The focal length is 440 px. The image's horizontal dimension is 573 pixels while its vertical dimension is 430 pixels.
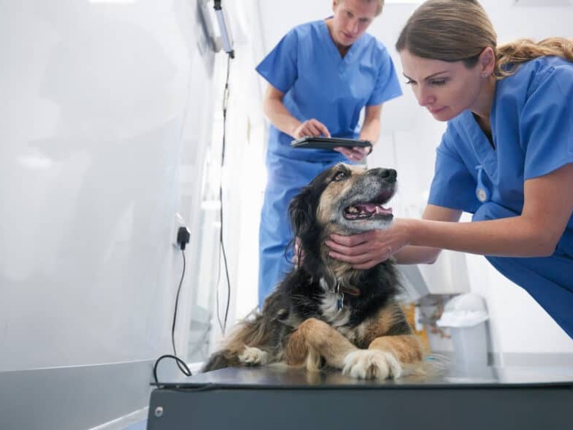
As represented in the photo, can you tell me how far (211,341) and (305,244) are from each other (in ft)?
6.77

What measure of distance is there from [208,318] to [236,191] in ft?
4.55

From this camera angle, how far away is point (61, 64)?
3.43ft

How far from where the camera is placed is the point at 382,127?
22.5ft

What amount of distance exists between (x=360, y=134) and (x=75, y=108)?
162cm

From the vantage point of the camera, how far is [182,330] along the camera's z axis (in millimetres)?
2315

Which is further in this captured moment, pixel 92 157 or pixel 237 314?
pixel 237 314

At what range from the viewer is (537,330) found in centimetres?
439

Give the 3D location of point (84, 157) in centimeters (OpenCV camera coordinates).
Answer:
(-54, -15, 119)

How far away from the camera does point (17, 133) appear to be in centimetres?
89

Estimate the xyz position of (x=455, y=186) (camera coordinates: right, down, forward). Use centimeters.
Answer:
(69, -12, 175)

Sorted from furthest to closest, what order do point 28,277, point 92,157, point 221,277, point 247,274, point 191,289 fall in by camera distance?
point 247,274
point 221,277
point 191,289
point 92,157
point 28,277

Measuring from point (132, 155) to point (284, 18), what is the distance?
340 cm

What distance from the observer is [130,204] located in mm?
1543

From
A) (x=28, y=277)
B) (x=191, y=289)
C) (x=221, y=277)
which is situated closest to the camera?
(x=28, y=277)

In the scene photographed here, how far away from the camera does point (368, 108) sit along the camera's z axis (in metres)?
2.52

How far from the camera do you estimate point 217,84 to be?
9.33ft

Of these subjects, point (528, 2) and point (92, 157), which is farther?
point (528, 2)

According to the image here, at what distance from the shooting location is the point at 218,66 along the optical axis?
2854mm

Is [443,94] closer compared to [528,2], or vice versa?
[443,94]

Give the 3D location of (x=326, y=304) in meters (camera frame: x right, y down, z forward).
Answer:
(0.13, 0.29, 1.40)

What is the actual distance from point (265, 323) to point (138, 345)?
522 mm

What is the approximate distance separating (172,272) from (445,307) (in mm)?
4065
